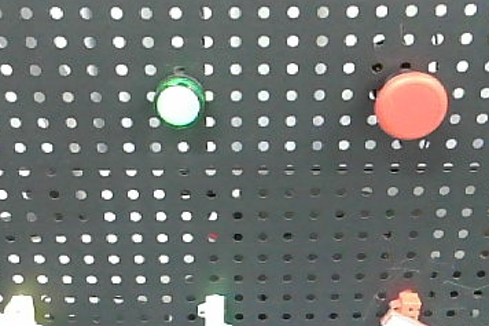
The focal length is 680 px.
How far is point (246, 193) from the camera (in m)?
0.41
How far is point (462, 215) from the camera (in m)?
0.42
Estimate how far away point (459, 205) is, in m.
0.42
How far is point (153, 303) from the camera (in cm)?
44.7
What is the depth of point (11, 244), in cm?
42.7
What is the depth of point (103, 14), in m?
0.36
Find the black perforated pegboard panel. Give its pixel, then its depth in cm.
(179, 167), 40.3 cm
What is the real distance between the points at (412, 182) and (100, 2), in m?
0.21
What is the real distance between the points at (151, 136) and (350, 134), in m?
0.12
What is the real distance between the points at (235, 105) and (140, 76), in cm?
5.6
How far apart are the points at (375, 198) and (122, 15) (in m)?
0.18
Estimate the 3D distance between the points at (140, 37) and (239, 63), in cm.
5.6
